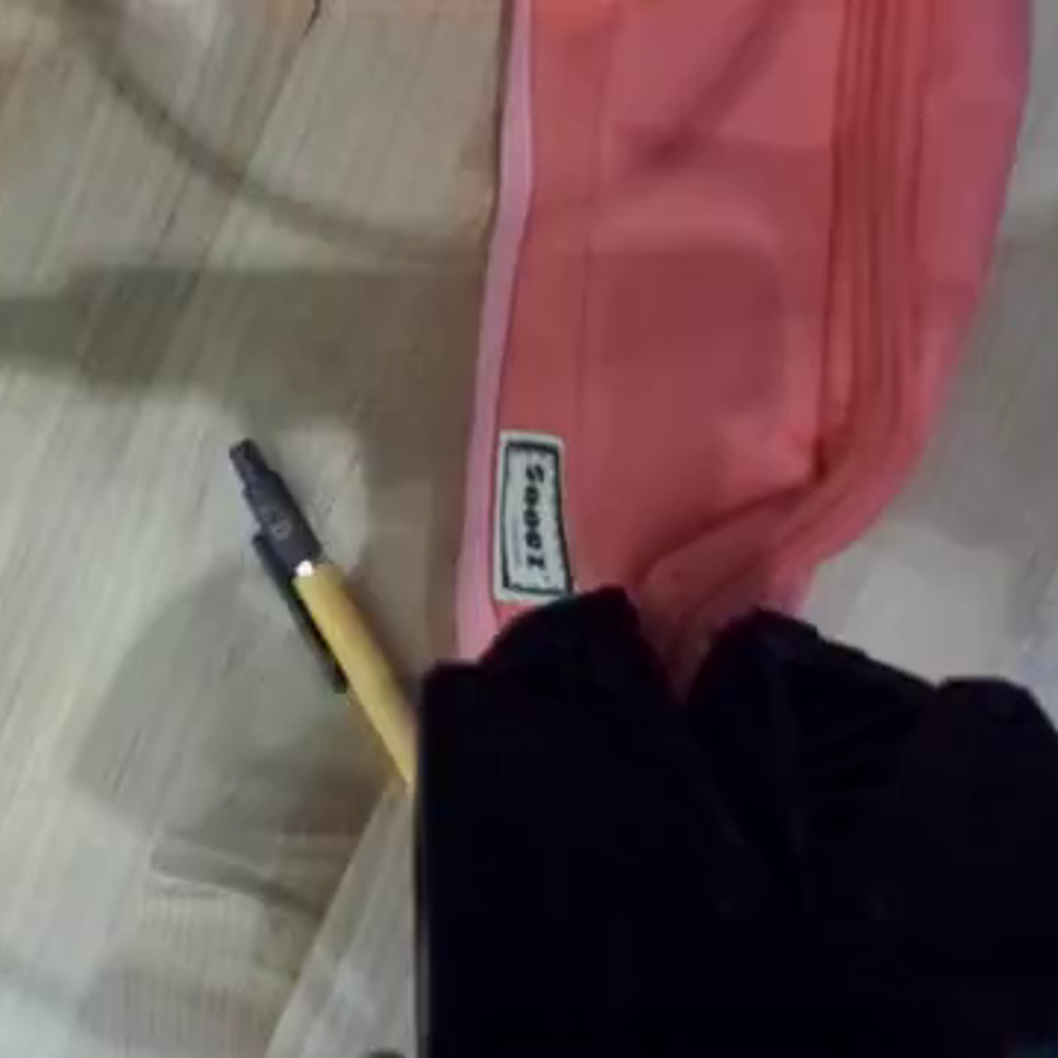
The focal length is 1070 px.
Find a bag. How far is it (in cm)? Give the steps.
Pixel: (730, 268)
Opposite edges: (487, 302), (955, 349)
Span in the image = sqrt((955 - 487)**2 + (349 - 302)**2) = 470 px
True span ~ 8.9 cm
Distance = focal length * true span / span in the image = 1070 * 8.9 / 470 = 20.3 cm
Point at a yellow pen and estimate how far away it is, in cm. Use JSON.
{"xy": [333, 621], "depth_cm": 25.4}
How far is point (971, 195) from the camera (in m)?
0.191
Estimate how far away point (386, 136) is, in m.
0.255
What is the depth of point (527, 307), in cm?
21.8
